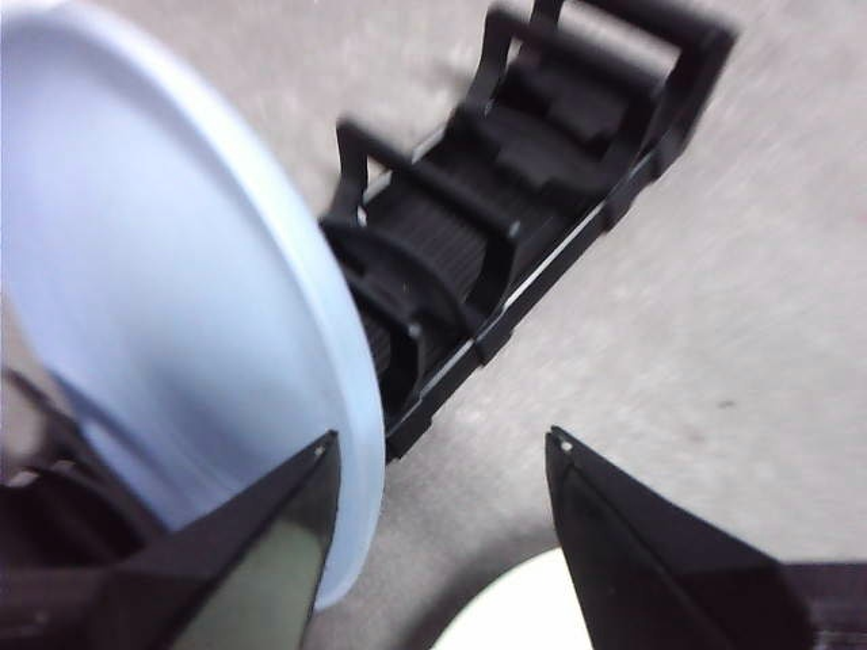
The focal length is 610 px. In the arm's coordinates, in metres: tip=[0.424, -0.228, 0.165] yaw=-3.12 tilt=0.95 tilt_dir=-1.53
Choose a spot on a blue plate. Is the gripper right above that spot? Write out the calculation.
Blue plate: pixel (151, 271)
Spot straight below the gripper: (456, 592)
Offset right in the image ≈ -0.105 m
Offset up in the image ≈ 0.086 m
Image right, in the arm's axes = (cos(yaw), sin(yaw)) = (cos(-3.12), sin(-3.12)) = (-1.000, -0.022)
Image up, in the arm's axes = (-sin(yaw), cos(yaw)) = (0.022, -1.000)
Move = offset right × image right + offset up × image up = -0.105 × (-1.000, -0.022) + 0.086 × (0.022, -1.000) = (0.107, -0.084) m
New position = tip + move = (0.424, -0.228) + (0.107, -0.084) = (0.531, -0.312) m
Length of the move = √(0.107² + (-0.084)²) = 0.136 m
Lined up (within 0.02 m)? 0.136 ≥ 0.02, so no
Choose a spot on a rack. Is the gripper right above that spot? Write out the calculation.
Rack: pixel (542, 150)
Spot straight below the gripper: (456, 592)
Offset right in the image ≈ 0.053 m
Offset up in the image ≈ 0.233 m
Image right, in the arm's axes = (cos(yaw), sin(yaw)) = (cos(-3.12), sin(-3.12)) = (-1.000, -0.022)
Image up, in the arm's axes = (-sin(yaw), cos(yaw)) = (0.022, -1.000)
Move = offset right × image right + offset up × image up = 0.053 × (-1.000, -0.022) + 0.233 × (0.022, -1.000) = (-0.048, -0.234) m
New position = tip + move = (0.424, -0.228) + (-0.048, -0.234) = (0.376, -0.462) m
Length of the move = √((-0.048)² + (-0.234)²) = 0.239 m
Lined up (within 0.02 m)? 0.239 ≥ 0.02, so no
